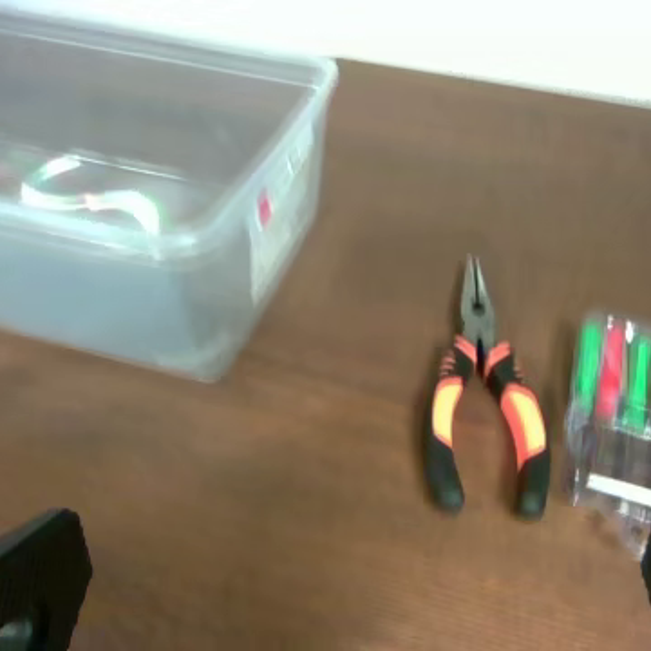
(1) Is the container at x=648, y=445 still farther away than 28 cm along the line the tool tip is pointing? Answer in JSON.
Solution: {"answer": false}
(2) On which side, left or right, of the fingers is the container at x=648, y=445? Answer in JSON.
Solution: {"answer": "right"}
